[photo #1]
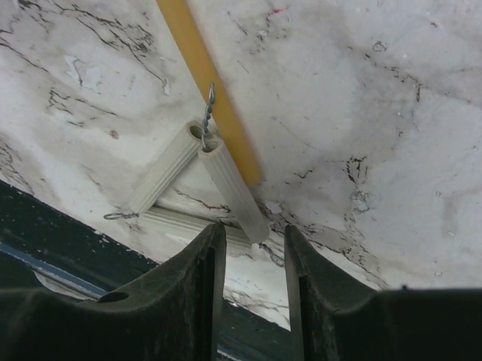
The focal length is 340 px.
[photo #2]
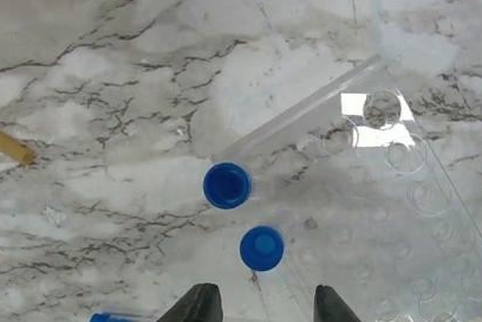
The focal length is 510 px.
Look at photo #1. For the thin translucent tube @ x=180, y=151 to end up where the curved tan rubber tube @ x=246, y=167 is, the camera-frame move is 3 centimetres right, 1 centimetre down and 0 centimetres forward.
